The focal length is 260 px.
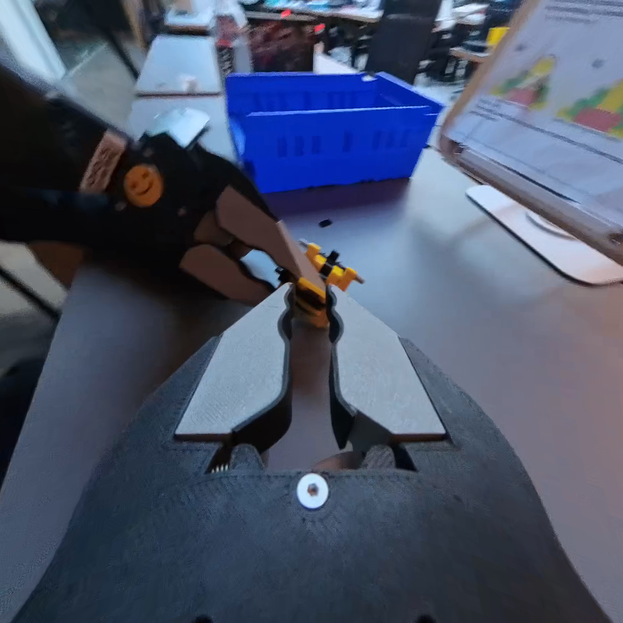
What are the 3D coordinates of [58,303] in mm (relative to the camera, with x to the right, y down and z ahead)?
(-1140, -34, 1179)

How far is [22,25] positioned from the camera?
311.2 cm

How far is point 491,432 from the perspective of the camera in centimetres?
6.4

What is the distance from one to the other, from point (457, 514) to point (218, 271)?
0.175 meters

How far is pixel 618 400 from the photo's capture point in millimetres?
212

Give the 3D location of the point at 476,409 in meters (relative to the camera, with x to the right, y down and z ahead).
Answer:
(0.044, 0.026, 0.070)

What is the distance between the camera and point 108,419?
186 mm

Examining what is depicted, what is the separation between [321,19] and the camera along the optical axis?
11.454 feet

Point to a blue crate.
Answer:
[330, 131]

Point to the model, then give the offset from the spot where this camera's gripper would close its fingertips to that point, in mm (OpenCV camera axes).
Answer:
(332, 269), offset (16, -17, 43)

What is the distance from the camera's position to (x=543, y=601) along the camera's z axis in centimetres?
3.8

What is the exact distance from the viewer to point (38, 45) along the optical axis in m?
3.339

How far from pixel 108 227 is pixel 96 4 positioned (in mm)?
1017

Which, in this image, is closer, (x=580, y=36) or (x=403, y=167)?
(x=580, y=36)

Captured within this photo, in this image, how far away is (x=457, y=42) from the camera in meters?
3.680

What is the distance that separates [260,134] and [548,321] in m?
0.383

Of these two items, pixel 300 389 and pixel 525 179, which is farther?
pixel 525 179

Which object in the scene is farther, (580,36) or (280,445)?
(580,36)

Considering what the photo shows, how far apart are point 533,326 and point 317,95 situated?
50.9cm
